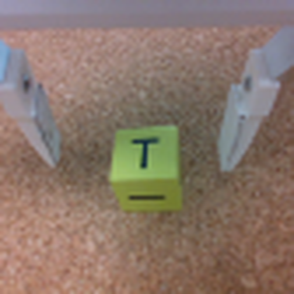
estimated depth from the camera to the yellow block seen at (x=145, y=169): 19 cm
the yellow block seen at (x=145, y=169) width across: 3 cm
